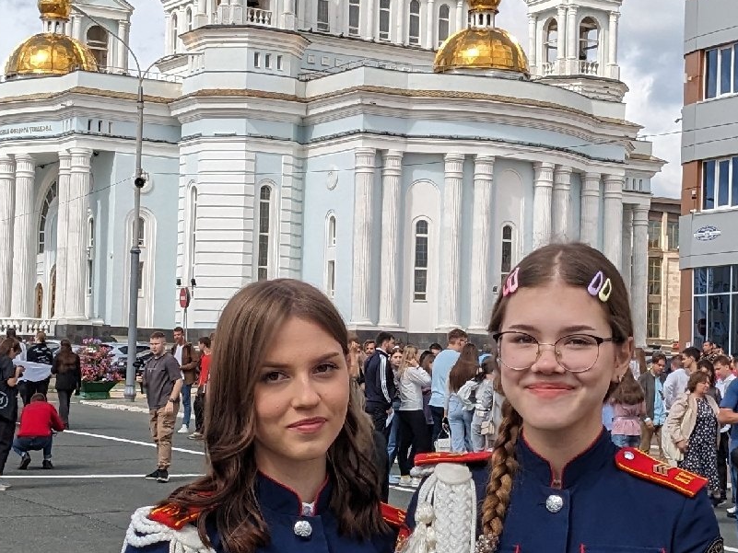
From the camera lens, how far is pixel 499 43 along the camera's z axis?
61.0 m

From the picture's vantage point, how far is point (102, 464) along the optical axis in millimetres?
23357

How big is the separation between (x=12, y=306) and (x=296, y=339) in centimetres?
6424

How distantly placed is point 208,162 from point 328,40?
10.2 meters

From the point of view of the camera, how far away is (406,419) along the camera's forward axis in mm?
21469

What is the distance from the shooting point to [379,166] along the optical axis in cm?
5891

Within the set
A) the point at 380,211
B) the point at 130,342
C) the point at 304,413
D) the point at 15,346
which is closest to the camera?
the point at 304,413

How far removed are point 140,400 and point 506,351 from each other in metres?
42.4

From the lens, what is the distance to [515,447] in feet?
9.62

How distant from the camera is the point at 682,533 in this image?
282 centimetres

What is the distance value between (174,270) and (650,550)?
59.7m

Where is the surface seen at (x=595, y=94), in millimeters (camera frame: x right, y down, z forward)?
(9606, -7719, 70649)

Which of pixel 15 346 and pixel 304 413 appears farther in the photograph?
pixel 15 346

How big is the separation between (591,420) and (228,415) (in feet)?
2.05

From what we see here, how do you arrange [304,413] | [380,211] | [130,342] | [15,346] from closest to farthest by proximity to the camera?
1. [304,413]
2. [15,346]
3. [130,342]
4. [380,211]

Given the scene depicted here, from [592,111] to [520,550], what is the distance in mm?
61983

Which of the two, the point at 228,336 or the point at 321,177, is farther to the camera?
the point at 321,177

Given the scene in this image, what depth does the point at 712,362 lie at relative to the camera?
17975 millimetres

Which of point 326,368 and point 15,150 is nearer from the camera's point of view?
point 326,368

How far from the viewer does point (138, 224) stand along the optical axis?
188 feet

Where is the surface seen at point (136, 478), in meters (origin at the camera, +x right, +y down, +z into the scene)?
(-2.88, 2.52, 20.91)

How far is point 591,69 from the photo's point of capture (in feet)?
234

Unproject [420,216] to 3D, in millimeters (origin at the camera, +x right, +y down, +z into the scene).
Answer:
(1856, -2135, 59733)
